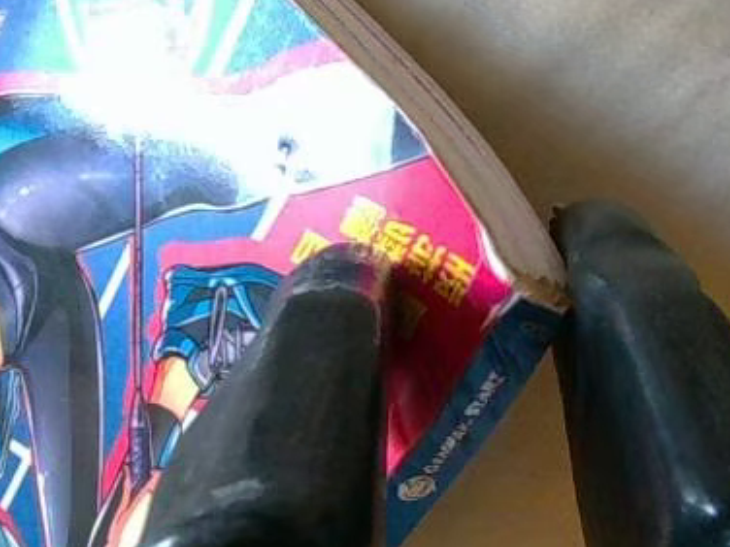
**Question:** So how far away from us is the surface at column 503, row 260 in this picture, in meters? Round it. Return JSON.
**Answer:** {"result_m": 0.09}

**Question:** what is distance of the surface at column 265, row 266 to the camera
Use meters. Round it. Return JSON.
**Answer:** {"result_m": 0.12}

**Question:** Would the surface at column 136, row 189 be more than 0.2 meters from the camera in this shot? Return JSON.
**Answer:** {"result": false}

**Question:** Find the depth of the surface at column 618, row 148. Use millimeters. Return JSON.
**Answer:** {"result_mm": 104}

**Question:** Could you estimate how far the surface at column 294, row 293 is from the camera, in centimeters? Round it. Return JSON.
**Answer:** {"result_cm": 8}

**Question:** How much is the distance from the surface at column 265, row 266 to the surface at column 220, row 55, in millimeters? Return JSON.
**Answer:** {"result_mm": 34}

